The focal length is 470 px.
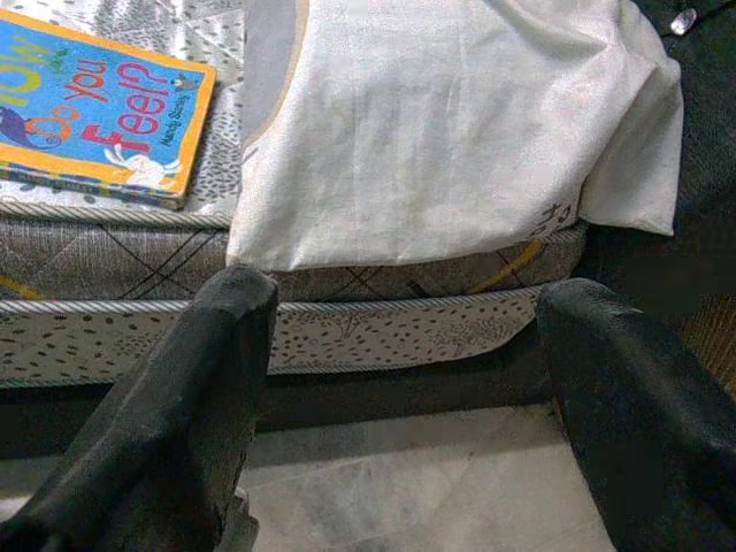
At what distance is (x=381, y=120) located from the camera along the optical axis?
0.318 m

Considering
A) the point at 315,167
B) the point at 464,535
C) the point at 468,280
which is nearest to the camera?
the point at 315,167

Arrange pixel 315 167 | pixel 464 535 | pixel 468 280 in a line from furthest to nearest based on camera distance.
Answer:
pixel 464 535
pixel 468 280
pixel 315 167

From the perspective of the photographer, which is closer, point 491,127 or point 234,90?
point 491,127

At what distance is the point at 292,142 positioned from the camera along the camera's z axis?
30.2 cm

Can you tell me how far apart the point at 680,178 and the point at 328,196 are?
296 mm

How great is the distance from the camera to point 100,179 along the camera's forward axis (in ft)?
1.067

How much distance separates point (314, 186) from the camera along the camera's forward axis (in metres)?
0.310

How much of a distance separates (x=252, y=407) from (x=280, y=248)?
22.8 centimetres

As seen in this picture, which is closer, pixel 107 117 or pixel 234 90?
pixel 107 117

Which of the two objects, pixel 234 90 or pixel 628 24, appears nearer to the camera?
pixel 628 24

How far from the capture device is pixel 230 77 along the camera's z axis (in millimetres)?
452

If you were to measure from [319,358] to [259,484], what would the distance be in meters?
0.264

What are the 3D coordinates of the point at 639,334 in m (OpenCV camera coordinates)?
(0.041, 0.010, 0.070)

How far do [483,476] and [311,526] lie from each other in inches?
10.98

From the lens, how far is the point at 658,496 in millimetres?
63

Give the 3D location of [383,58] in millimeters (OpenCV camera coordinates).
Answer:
(10, -143, 315)

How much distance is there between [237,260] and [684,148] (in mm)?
365

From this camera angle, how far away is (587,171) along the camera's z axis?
333 millimetres

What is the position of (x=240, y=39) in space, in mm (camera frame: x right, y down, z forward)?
(-136, -245, 494)

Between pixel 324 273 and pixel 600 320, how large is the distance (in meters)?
0.305

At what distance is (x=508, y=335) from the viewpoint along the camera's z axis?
576 mm

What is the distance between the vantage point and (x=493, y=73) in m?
0.327
